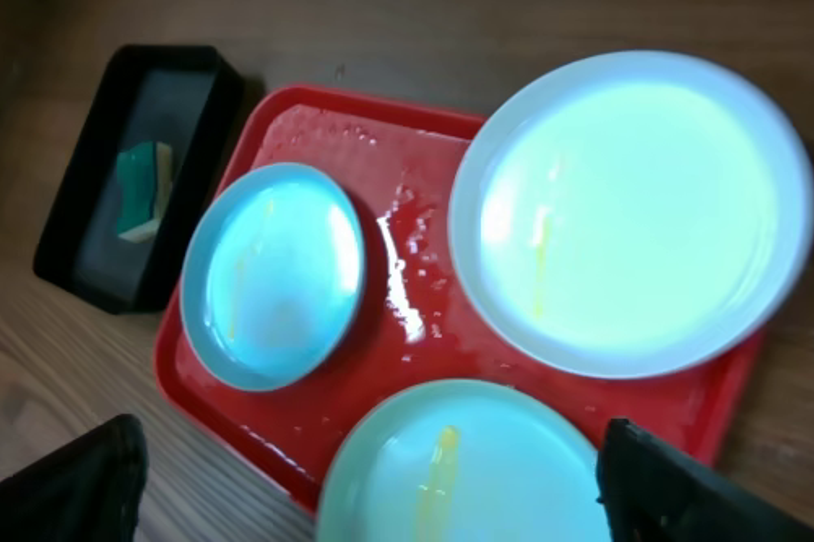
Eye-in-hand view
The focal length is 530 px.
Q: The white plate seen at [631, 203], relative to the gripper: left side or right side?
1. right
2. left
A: 1.
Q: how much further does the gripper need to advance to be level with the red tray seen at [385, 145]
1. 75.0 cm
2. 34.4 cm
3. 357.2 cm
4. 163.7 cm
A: 2.
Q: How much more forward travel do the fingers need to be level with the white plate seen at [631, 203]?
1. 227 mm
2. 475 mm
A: 1.
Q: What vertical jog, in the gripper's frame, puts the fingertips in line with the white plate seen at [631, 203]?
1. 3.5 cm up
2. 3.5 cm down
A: 2.
